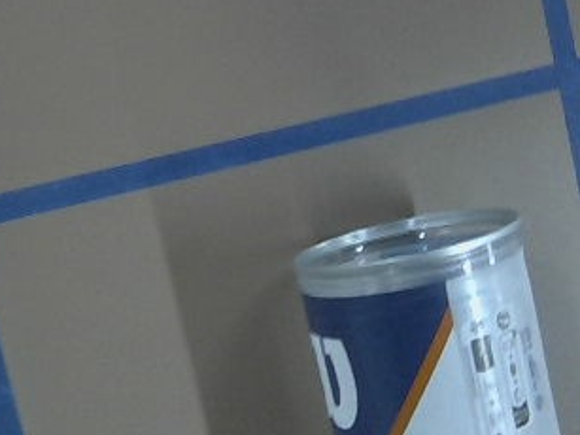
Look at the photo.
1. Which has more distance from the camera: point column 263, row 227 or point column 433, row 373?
Point column 263, row 227.
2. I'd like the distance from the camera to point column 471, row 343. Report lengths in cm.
25.7 centimeters.
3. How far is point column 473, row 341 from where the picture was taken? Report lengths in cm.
25.7 centimeters.
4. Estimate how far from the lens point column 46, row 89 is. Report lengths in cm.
29.9 centimeters.
